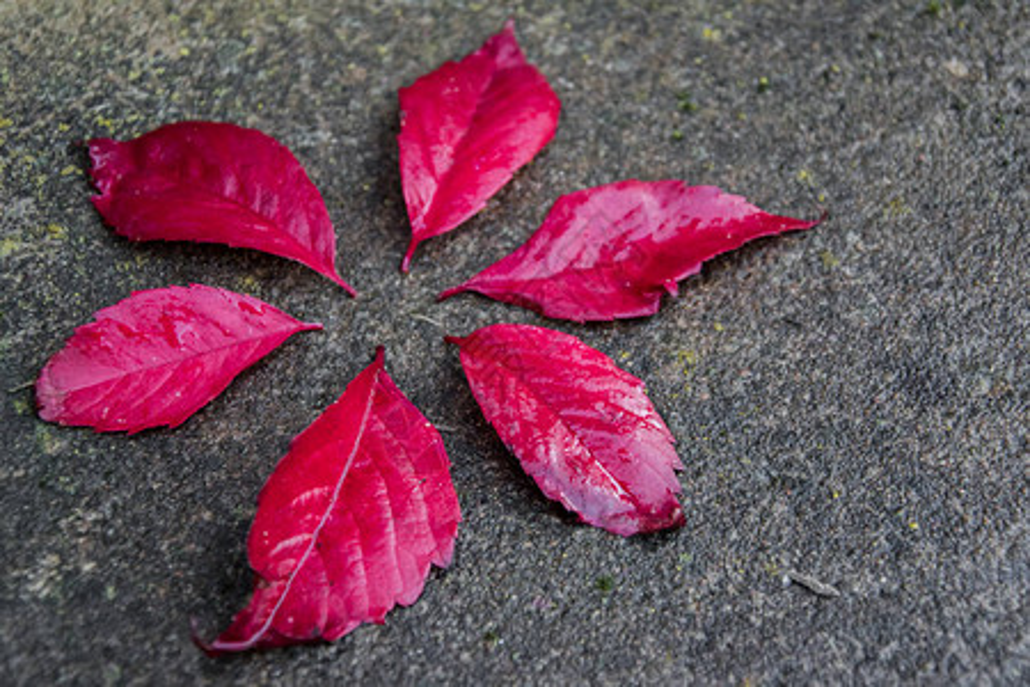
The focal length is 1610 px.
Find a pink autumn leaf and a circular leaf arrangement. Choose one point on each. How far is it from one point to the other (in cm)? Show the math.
Pink autumn leaf: pixel (623, 250), depth ≈ 35.0 cm
Circular leaf arrangement: pixel (374, 433), depth ≈ 32.0 cm
Offset in the image plane ≈ 6.4 cm
Depth offset = 35.0 - 32.0 = 3.0 cm
Distance = √(offset in the image plane² + depth offset²) = √(6.4² + 3.0²) = 7.1 cm
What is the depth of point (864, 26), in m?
0.404
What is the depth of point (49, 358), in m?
0.335
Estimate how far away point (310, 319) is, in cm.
34.9
